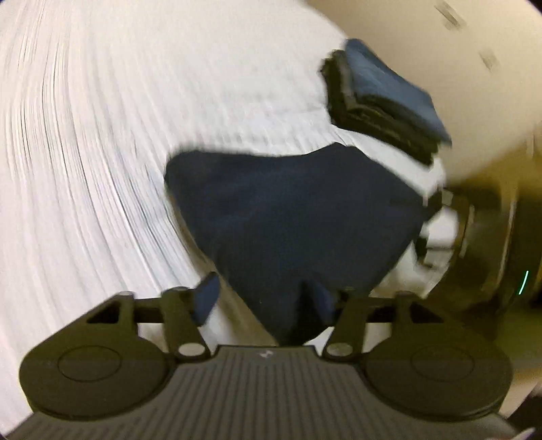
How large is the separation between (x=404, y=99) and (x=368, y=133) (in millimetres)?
140

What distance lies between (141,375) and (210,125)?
0.338 m

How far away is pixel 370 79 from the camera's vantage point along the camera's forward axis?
0.441 metres

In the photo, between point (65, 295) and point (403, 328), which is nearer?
point (403, 328)

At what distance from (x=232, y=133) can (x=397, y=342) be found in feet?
1.118

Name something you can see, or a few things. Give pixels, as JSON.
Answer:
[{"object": "beige wall", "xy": [491, 112]}, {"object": "navy garment", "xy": [298, 217]}, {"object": "white ribbed bedcover", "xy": [102, 135]}]

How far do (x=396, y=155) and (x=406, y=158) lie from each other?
0.156ft

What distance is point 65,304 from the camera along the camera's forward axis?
16.3 centimetres

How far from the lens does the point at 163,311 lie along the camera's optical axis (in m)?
0.083

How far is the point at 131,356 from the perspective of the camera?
54mm

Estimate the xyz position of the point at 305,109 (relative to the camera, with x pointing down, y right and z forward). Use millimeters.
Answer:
(-217, 65, 441)

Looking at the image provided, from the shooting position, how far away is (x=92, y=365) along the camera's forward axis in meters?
0.046

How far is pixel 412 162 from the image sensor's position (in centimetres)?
54.0

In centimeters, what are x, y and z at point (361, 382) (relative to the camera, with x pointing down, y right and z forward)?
(4.0, 2.3, 5.1)

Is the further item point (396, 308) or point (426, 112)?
point (426, 112)

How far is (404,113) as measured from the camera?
46.4cm

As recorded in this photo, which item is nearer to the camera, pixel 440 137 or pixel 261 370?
pixel 261 370

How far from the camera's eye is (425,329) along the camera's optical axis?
6.3 centimetres
